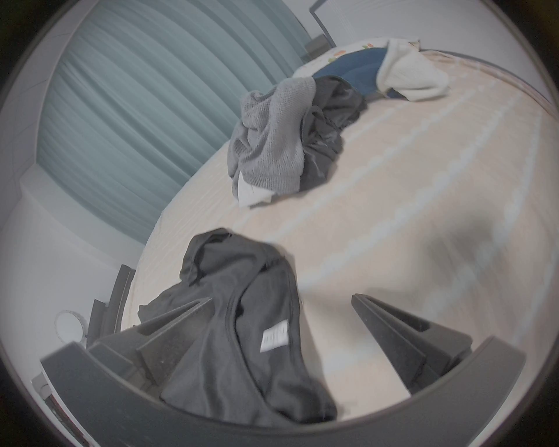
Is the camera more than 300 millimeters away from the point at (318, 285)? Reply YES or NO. NO.
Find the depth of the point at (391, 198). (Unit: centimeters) 12.9
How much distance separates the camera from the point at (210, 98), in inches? 38.1
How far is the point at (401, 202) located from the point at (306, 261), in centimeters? 11.3
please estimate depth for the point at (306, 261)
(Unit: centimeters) 15.3
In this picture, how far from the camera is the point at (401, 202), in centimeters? 12.0
